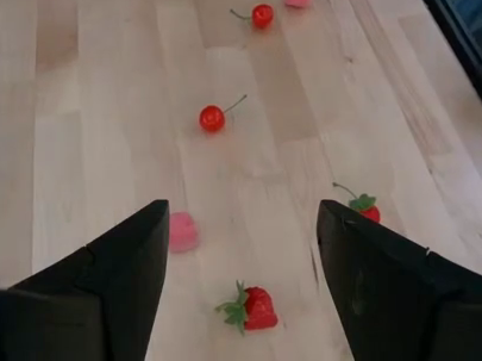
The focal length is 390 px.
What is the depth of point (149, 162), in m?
0.374
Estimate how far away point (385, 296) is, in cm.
7.0
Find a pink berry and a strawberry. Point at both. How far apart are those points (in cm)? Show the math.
Pink berry: pixel (181, 229), depth ~ 32.1 cm
Strawberry: pixel (256, 306), depth ~ 29.2 cm
Offset across the image ~ 7.9 cm
Depth offset = 32.1 - 29.2 = 2.9 cm
Distance = sqrt(offset across the image**2 + depth offset**2) = sqrt(7.9**2 + 2.9**2) = 8.4 cm
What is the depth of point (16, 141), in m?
0.382
